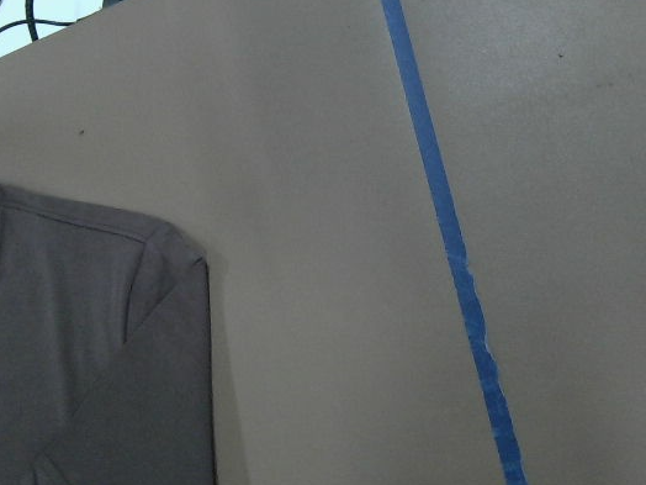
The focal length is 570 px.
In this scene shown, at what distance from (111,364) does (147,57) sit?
19.3 cm

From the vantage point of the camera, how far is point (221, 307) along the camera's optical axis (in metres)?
0.34

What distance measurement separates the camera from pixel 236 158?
0.34 m

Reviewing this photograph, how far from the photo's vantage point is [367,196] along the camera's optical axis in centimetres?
30.9

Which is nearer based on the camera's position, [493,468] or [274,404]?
[493,468]

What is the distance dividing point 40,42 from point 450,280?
1.074 ft

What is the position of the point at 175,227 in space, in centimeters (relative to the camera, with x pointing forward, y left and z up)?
(35.0, 8.9, 0.9)

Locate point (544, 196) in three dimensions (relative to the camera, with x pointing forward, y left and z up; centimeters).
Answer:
(27.8, -11.0, 2.3)

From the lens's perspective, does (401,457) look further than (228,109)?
No

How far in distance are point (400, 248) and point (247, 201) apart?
0.10 meters

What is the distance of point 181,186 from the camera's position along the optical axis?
0.35 meters

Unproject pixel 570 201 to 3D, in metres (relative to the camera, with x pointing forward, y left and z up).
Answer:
(0.273, -0.121, 0.020)

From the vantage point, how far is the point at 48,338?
1.217 feet

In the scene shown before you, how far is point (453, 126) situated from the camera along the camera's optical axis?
0.30m

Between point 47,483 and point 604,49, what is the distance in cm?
39.9

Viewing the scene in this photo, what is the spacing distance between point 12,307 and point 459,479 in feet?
0.97

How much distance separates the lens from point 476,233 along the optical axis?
28.7 cm

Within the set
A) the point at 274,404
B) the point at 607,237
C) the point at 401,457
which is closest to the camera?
the point at 607,237

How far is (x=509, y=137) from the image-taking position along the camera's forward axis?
0.29 m

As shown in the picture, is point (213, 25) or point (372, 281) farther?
point (213, 25)

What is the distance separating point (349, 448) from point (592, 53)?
23.6 cm

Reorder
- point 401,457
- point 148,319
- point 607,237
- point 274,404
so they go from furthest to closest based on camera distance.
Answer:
point 148,319 → point 274,404 → point 401,457 → point 607,237

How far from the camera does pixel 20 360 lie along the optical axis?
37.7 centimetres
